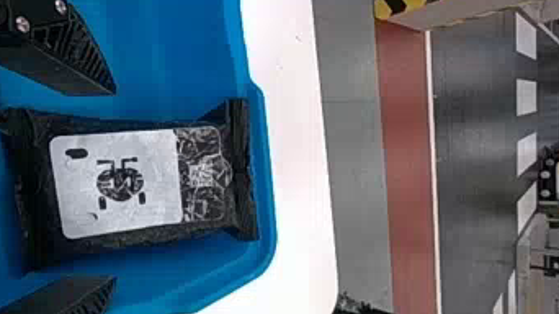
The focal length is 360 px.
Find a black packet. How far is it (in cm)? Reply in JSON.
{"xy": [128, 183], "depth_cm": 18.4}
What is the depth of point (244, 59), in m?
0.223
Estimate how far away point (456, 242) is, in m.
3.157
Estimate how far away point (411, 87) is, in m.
2.449
